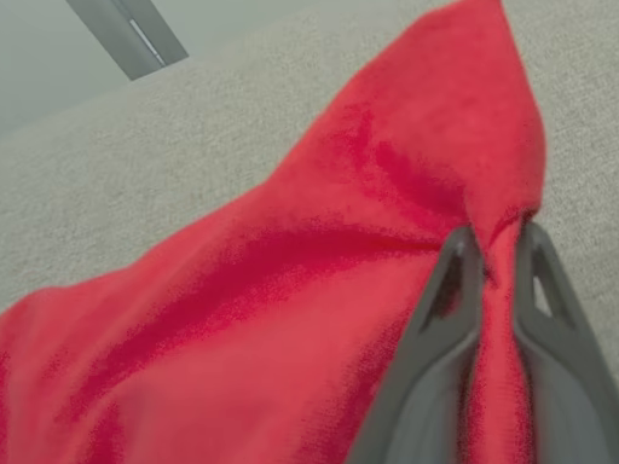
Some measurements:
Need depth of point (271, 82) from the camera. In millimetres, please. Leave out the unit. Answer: 309
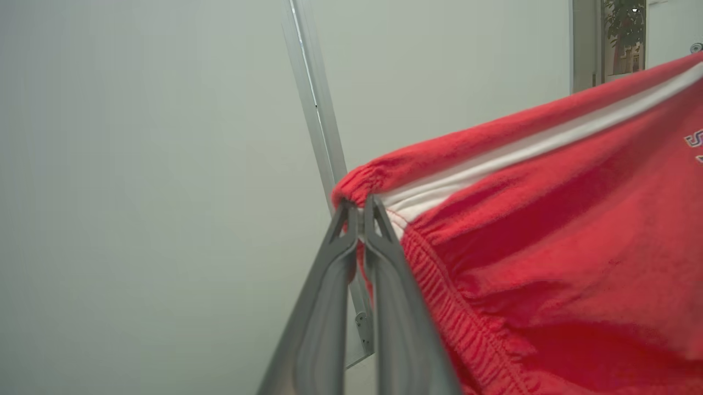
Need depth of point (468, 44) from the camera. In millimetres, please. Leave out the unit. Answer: 610
